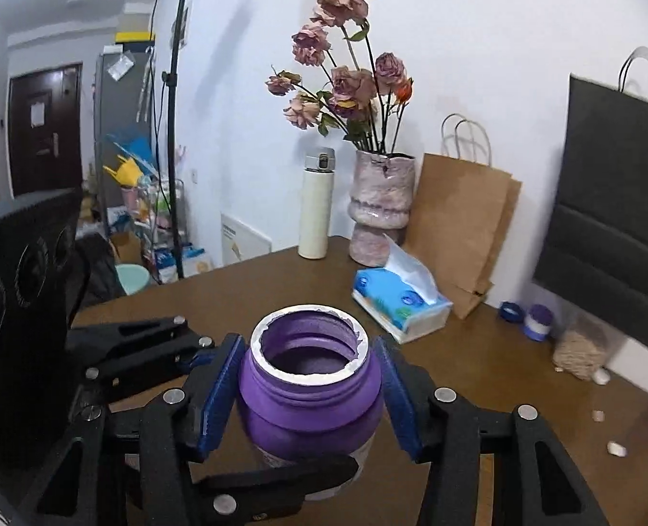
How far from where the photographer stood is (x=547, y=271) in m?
0.344

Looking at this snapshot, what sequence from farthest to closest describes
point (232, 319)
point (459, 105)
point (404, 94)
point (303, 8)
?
point (303, 8) > point (459, 105) > point (232, 319) > point (404, 94)

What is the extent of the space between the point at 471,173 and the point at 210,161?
1231mm

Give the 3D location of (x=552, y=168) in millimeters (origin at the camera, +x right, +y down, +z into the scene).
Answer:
(394, -160, 376)

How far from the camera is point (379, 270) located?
48.1cm

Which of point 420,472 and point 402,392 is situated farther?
point 420,472

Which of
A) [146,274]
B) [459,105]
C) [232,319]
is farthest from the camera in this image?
[146,274]

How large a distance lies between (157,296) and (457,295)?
1.686ft

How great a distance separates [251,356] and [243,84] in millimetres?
1167

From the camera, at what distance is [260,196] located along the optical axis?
1051mm

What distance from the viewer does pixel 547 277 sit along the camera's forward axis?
34.5 centimetres

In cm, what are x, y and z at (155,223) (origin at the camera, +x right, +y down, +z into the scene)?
(-103.0, -24.3, 159.1)

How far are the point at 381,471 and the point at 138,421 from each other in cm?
25.3

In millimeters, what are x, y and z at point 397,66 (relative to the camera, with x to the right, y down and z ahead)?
(117, -302, 374)

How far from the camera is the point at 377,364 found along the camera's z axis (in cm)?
10.4

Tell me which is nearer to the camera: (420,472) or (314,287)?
(420,472)

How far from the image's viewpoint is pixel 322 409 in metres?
0.088

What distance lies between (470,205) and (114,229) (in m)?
2.435

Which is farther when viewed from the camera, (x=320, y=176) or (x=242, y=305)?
(x=320, y=176)

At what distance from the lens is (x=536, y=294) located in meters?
0.456

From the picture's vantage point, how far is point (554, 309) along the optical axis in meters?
0.428

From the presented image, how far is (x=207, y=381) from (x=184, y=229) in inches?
75.06

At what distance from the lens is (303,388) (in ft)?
0.282
